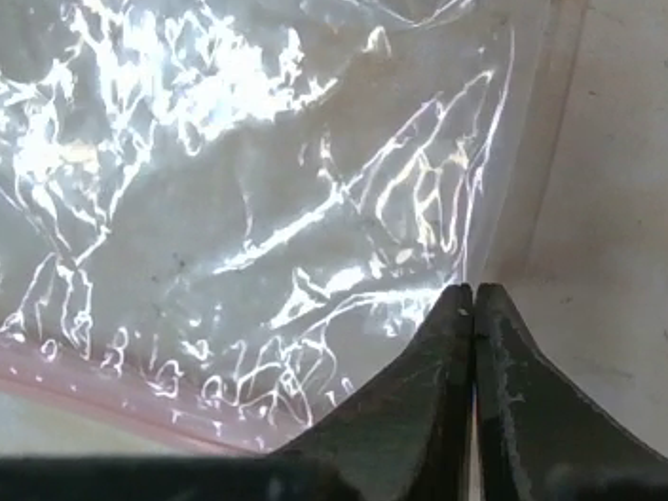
Query: Give the depth of the spot at pixel (593, 418) relative to the camera. Answer in centimeters. No need to be exact.
Result: Estimated at 8cm.
Query: From the camera's point of view, which is nearer: the spot at pixel (336, 143) or the spot at pixel (177, 312)?
Result: The spot at pixel (336, 143).
Query: How far are the spot at pixel (593, 418) and the spot at pixel (452, 283) from each other? Answer in centimeters. No need to be exact.
Result: About 7cm apart.
